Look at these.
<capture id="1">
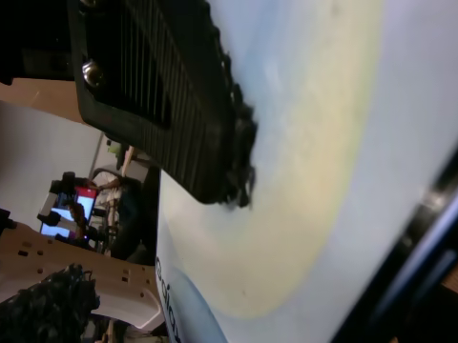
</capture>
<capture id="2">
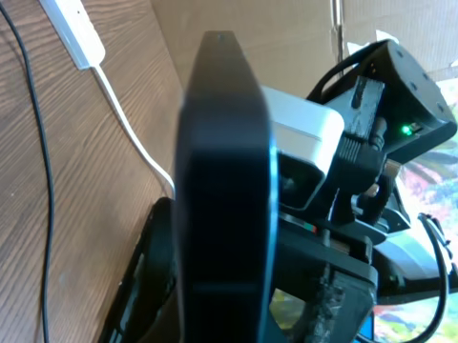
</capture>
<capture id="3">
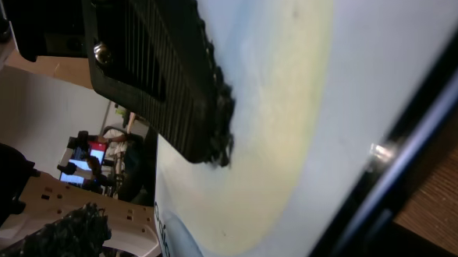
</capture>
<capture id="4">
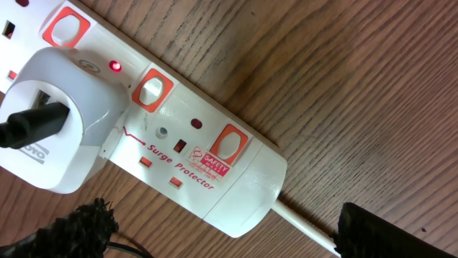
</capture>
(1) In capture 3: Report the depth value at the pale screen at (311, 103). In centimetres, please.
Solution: Close to 4 cm.
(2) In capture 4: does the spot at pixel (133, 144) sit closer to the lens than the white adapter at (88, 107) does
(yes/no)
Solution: no
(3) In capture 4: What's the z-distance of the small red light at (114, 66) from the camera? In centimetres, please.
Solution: It's 13 cm away.
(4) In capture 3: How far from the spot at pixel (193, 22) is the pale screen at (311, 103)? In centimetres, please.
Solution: Straight line: 4 cm.
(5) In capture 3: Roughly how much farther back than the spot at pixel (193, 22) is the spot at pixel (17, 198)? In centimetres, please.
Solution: Estimated 22 cm.
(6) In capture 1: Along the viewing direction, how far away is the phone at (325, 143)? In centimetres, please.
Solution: That's 4 cm.
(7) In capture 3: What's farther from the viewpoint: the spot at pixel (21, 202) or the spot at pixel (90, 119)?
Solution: The spot at pixel (90, 119) is further.
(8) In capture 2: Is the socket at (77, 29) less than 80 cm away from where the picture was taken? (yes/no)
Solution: yes
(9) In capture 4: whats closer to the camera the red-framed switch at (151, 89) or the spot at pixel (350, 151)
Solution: The nearer one is the red-framed switch at (151, 89).
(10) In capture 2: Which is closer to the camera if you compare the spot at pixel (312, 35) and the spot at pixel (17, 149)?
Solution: The spot at pixel (17, 149) is closer.
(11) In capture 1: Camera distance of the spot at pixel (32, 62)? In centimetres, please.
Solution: Estimated at 11 cm.
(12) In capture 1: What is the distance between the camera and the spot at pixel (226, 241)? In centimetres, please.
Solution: Depth: 7 cm.
